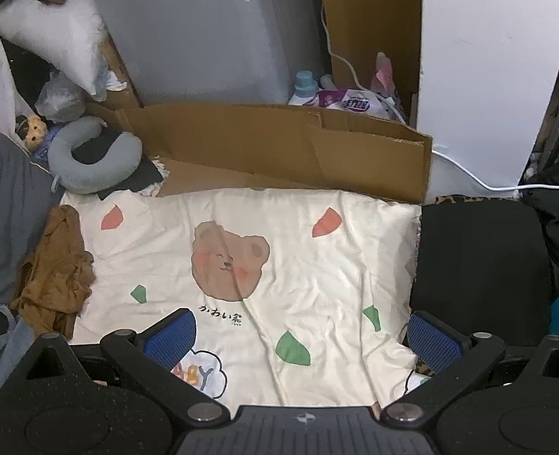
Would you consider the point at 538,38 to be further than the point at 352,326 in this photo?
No

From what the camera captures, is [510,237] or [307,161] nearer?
[510,237]

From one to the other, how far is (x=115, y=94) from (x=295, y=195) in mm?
620

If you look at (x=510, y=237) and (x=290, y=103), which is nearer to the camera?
(x=510, y=237)

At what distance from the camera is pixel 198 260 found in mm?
775

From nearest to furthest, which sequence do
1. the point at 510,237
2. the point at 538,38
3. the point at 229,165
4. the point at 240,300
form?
the point at 538,38 → the point at 510,237 → the point at 240,300 → the point at 229,165

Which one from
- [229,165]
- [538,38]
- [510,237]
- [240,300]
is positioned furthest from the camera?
[229,165]

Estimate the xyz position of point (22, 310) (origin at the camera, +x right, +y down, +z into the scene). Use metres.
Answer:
(-0.708, 0.220, 0.692)

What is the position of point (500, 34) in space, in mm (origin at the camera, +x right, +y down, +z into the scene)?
(298, -270, 327)

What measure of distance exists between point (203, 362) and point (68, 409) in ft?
2.10

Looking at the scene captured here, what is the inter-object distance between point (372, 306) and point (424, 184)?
10.40 inches

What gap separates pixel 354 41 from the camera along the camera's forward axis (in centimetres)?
73.0

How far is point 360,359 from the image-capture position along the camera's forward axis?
55.3 centimetres

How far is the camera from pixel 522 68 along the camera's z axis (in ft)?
1.14

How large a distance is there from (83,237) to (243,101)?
59.4cm

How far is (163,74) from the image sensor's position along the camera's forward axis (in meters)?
0.79

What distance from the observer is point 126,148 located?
921mm

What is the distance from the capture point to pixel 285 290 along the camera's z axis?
0.67m

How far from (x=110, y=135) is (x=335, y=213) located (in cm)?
75.5

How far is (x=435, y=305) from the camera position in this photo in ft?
1.55

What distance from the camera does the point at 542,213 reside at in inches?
19.03

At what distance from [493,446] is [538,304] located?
54.3 cm

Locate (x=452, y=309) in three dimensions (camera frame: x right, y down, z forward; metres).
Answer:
(0.268, 0.129, 0.460)
